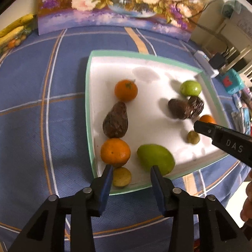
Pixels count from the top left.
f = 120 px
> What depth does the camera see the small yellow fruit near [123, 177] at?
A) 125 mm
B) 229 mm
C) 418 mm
A
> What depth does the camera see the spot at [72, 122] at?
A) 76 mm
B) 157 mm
B
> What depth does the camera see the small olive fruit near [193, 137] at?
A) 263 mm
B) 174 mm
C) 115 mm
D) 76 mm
B
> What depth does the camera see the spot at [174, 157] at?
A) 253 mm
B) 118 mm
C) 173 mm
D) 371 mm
C
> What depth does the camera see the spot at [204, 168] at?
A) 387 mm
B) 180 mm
B
